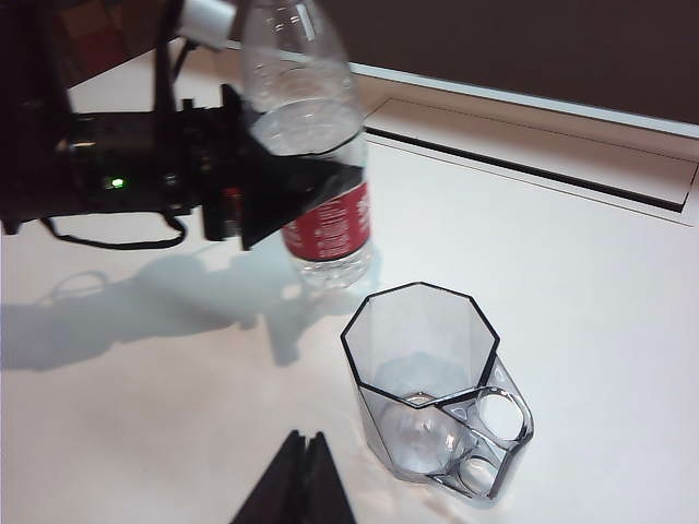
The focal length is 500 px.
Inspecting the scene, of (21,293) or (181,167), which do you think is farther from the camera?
(21,293)

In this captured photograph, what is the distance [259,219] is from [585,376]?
9.81 inches

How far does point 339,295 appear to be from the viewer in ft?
1.401

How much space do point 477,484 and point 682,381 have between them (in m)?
0.166

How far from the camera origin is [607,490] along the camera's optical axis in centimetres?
29.3

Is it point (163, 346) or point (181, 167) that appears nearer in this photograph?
point (181, 167)

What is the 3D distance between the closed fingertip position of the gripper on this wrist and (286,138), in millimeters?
208

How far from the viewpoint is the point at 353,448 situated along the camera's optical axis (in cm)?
32.5

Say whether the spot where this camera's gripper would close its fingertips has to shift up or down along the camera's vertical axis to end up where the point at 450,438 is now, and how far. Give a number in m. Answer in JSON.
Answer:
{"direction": "down", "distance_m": 0.061}

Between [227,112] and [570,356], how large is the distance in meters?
0.287

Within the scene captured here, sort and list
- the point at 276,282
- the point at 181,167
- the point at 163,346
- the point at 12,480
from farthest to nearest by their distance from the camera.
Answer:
the point at 276,282
the point at 163,346
the point at 12,480
the point at 181,167

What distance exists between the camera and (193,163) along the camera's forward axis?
0.271 meters

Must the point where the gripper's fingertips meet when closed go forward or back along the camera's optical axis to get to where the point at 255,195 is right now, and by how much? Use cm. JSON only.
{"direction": "forward", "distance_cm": 17.7}

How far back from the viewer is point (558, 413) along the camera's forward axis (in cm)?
33.1

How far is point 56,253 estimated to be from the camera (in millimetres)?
504

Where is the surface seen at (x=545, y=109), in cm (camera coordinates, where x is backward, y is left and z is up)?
(-62.4, -23.7, 18.9)

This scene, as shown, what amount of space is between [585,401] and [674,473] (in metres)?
0.062

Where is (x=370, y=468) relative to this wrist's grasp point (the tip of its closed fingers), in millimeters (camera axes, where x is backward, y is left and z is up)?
(-219, -18, -94)

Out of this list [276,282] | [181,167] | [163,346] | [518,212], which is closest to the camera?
[181,167]

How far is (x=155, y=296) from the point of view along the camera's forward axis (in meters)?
0.446

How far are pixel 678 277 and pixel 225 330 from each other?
0.374 meters

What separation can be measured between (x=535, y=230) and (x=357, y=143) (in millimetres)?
241

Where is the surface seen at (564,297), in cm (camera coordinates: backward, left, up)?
(-40.3, -16.8, -3.0)

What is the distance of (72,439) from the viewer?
35.0cm

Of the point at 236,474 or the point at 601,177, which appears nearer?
the point at 236,474

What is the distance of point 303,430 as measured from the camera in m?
0.338

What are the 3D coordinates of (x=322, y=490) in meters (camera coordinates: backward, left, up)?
(-0.082, 0.005, -0.038)
